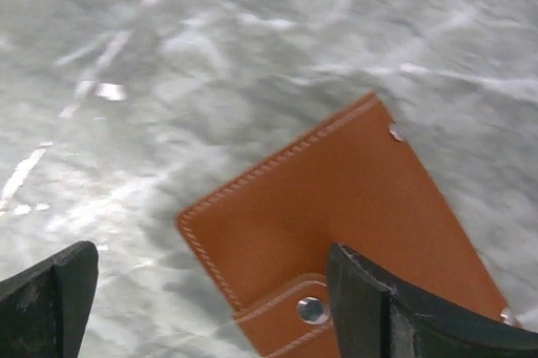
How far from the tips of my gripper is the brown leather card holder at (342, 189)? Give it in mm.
Approximately 50 mm

